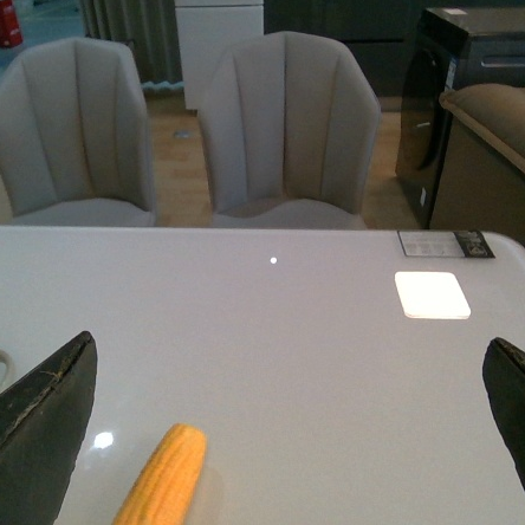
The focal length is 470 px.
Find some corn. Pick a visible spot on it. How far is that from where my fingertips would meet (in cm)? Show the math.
Where the fingertips would meet: at (287, 352), depth ≈ 10.0 cm
Corn: at (163, 477), depth ≈ 36.9 cm
Ahead = object depth - fingertip depth = 36.9 - 10.0 = 26.9 cm
Right of the fingertips ≈ -7.7 cm
Down from the fingertips ≈ 15.9 cm
Straight-line distance = √(ahead² + right² + down²) = √(26.9² + (-7.7)² + 15.9²) = 32.2 cm
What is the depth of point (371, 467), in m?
0.439
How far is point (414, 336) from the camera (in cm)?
59.1
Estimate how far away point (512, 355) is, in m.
0.092
